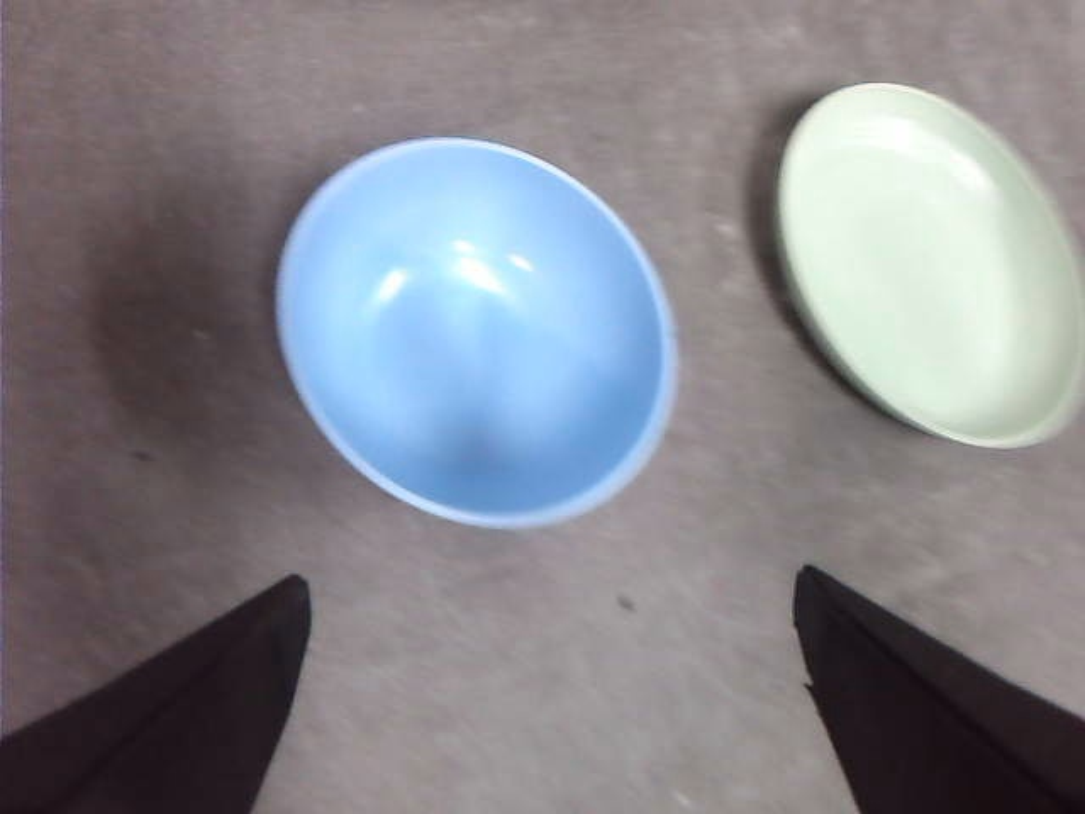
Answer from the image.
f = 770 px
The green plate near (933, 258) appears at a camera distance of 424 millimeters.
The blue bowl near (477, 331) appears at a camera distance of 306 millimeters.
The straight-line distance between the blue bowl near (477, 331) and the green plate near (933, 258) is 271 millimeters.
